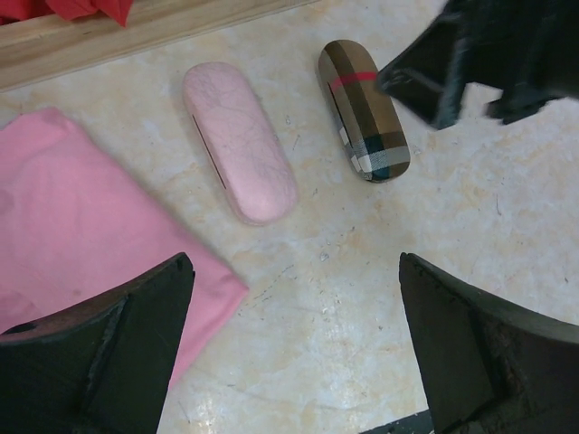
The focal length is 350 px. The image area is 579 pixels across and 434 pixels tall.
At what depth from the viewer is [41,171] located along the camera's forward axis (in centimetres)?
26.5

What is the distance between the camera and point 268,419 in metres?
0.300

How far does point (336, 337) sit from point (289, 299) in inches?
2.28

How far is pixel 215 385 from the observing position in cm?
29.4

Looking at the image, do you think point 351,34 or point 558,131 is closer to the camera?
point 351,34

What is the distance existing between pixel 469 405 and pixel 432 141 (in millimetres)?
374

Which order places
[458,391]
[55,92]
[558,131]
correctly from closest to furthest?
1. [458,391]
2. [55,92]
3. [558,131]

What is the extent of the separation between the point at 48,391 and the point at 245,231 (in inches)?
10.51

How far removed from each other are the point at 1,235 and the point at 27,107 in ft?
0.385

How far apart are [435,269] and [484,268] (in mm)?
323

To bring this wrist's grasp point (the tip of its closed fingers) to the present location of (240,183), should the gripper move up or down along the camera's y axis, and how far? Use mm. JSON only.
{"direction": "up", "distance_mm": 48}

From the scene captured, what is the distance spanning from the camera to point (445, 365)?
0.340 feet

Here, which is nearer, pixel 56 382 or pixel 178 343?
pixel 56 382

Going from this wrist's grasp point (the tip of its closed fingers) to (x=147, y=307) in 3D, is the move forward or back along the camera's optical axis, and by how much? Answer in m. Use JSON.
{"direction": "back", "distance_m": 0.045}

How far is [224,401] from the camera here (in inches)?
11.57

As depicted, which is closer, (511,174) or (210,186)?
(210,186)

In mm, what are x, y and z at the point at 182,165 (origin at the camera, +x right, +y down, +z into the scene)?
(-104, -48, 327)

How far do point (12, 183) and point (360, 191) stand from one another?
0.991 feet

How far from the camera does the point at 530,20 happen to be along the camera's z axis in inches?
7.33

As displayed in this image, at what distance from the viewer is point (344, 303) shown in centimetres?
34.2

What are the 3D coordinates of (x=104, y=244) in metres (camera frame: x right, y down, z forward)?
(-0.147, 0.021, 0.272)

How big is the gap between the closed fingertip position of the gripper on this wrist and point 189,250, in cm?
16.6

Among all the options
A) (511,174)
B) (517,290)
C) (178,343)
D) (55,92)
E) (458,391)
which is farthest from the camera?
(511,174)

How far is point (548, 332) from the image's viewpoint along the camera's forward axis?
69 millimetres

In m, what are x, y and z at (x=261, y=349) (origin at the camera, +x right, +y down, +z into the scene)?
(-0.028, 0.116, 0.311)

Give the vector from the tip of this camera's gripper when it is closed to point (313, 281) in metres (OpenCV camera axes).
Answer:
(0.018, 0.042, 0.189)

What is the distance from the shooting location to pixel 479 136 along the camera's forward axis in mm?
438
